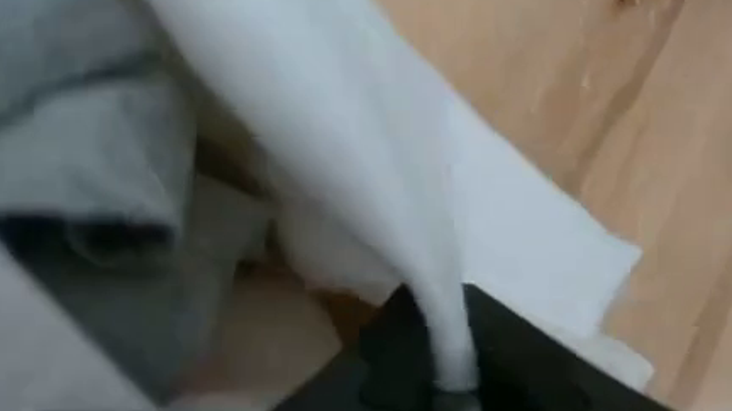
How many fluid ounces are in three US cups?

Three US cups hold 24 US fluid ounces.

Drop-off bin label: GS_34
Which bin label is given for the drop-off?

The drop-off bin label is GS_34.

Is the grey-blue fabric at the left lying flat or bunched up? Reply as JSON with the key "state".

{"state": "bunched up"}

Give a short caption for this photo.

Gripper among crumpled cloth

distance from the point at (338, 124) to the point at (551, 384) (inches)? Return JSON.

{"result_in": 2.8}

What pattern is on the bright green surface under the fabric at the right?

The surface at the right isn't bright green; it is a light brown, wood-like colour with darker streaks.

